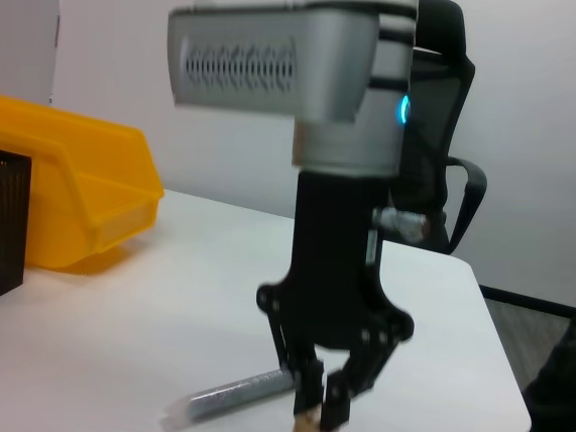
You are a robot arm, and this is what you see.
Depth to the grey pen-shaped stick at (x=236, y=395), please.
A: 0.7 m B: 1.2 m C: 0.4 m
C
Point (x=513, y=268) and the black office chair at (x=443, y=119): which is further from the camera?
A: point (x=513, y=268) B: the black office chair at (x=443, y=119)
A
What's the camera's distance to point (x=82, y=232)?
A: 0.3 m B: 0.5 m C: 1.0 m D: 0.1 m
B
Estimate the true distance between point (x=505, y=333) and the grey pen-shaped stick at (x=236, y=395).
A: 2.4 m B: 0.6 m C: 1.0 m D: 1.5 m
A
